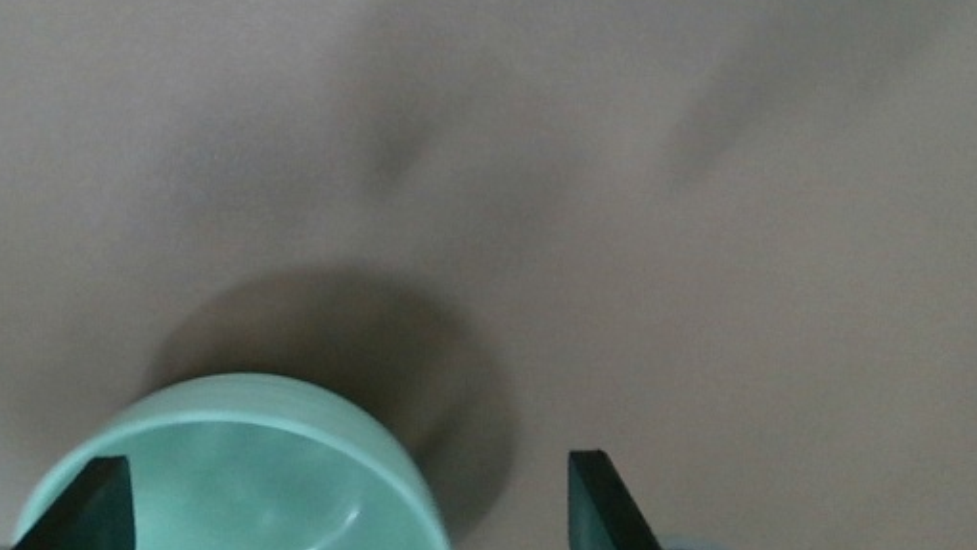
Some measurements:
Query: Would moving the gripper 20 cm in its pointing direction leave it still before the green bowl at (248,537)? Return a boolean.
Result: False
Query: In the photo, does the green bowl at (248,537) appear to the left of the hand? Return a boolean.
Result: True
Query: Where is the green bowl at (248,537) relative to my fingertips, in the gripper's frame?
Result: 4.0 cm left, 6.5 cm down and 7.6 cm forward
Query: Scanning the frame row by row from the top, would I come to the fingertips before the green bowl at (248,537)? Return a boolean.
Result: True
